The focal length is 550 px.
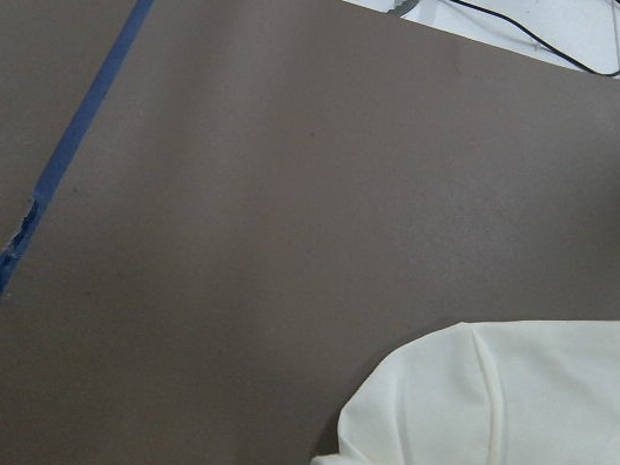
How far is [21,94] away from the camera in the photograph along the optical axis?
11.21 inches

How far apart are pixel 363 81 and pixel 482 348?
0.171 metres

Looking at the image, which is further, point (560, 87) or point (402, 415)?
point (560, 87)

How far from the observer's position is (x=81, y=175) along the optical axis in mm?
271

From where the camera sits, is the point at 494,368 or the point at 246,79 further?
the point at 246,79

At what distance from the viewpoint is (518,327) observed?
0.281 metres

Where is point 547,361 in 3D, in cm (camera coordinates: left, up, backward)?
(-11.8, -6.4, -27.5)

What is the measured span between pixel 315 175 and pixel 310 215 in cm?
2.5

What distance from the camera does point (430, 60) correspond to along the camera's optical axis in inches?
14.04

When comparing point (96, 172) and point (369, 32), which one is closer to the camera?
point (96, 172)

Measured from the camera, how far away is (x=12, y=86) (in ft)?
0.939

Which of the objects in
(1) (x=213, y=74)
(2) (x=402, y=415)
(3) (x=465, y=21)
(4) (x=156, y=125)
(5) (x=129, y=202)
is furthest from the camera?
(3) (x=465, y=21)

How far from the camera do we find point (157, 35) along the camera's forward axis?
321mm

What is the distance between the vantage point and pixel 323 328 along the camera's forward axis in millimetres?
260

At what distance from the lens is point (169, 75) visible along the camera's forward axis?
0.309m

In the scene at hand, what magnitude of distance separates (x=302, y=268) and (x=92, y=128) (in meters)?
0.133

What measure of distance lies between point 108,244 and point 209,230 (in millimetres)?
48

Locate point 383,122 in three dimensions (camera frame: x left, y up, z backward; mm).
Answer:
(-43, 65, -325)

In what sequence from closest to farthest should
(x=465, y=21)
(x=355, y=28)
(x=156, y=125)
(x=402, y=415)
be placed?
(x=402, y=415) → (x=156, y=125) → (x=355, y=28) → (x=465, y=21)

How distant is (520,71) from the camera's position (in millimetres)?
369

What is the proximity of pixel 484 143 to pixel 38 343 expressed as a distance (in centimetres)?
26.4

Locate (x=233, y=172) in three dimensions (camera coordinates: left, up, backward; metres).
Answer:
(0.041, 0.032, -0.289)

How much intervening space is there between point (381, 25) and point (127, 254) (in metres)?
0.225
